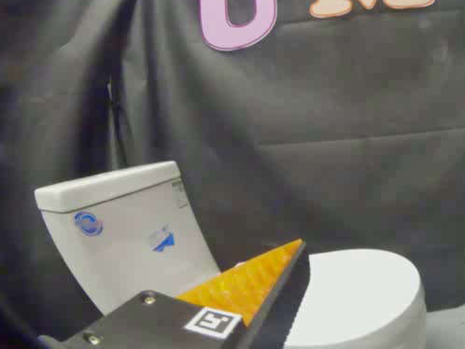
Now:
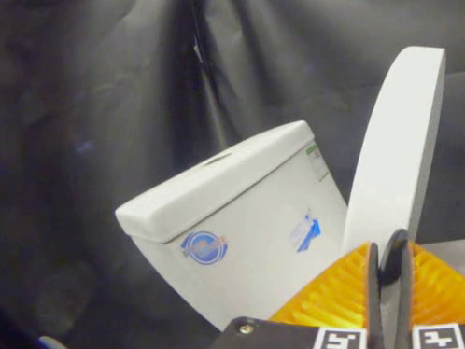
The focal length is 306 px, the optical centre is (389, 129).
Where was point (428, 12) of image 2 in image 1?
[290, 90]
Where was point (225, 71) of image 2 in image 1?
[127, 112]
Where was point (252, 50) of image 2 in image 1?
[152, 99]
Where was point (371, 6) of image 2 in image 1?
[246, 79]
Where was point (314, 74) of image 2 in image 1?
[194, 128]
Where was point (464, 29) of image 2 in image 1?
[316, 107]
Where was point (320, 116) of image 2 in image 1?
[195, 165]
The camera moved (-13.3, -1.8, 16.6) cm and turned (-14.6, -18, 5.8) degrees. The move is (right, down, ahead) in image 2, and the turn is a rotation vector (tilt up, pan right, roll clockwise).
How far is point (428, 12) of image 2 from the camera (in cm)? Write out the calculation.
In image 1: (290, 90)
Lens distortion: too large to triangulate
Estimated depth ~ 64.4 cm
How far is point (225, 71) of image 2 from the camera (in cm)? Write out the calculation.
In image 1: (127, 112)
Lens distortion: too large to triangulate
Estimated depth ~ 67.7 cm
